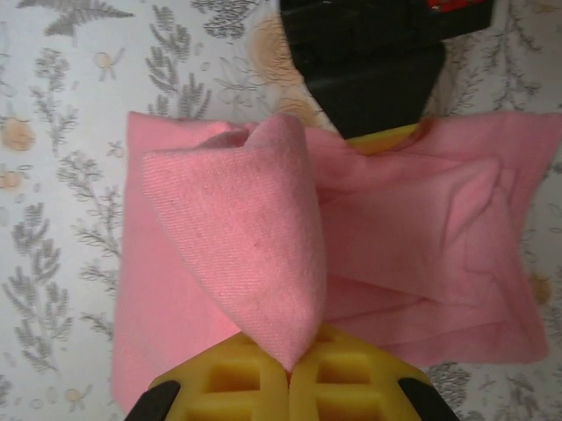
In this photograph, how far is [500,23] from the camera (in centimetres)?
20.6

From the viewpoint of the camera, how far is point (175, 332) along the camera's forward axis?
20.1cm

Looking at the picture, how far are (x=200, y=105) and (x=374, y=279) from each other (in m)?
0.146

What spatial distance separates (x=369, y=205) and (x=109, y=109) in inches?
6.37

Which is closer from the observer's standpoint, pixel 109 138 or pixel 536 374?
pixel 109 138

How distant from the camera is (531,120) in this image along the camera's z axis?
0.204 metres

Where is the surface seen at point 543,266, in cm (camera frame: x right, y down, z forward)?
(17.5, 3.8, 22.9)

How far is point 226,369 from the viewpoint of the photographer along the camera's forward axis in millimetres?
71

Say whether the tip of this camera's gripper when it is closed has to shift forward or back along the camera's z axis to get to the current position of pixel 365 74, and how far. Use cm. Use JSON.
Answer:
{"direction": "forward", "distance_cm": 5.0}

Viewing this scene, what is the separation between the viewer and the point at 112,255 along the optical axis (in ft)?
0.681

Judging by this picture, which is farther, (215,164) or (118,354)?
(118,354)

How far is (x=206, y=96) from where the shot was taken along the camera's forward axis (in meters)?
0.200

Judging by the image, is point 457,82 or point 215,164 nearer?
point 215,164

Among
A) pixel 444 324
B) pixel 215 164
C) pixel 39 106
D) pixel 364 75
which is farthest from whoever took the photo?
pixel 444 324

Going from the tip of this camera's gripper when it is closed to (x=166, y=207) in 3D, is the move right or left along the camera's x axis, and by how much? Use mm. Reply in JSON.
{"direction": "left", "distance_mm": 25}

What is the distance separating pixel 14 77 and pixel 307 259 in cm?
21.4

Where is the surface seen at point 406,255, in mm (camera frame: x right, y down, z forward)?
(74, 27, 207)

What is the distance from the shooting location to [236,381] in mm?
72

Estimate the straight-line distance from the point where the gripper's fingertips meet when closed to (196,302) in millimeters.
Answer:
116

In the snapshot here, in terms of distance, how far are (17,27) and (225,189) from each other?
20.7 centimetres

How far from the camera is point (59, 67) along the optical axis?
192 mm

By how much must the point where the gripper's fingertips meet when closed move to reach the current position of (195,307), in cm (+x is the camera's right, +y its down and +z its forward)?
(-5.2, 2.0, 10.3)

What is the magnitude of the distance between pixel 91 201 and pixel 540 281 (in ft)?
0.968

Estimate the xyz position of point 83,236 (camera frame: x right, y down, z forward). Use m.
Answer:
(-0.120, 0.016, 0.205)

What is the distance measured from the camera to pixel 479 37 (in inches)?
8.12

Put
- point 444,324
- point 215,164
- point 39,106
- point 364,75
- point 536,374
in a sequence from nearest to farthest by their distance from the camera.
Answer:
point 215,164 → point 364,75 → point 39,106 → point 444,324 → point 536,374

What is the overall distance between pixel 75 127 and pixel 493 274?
0.268 meters
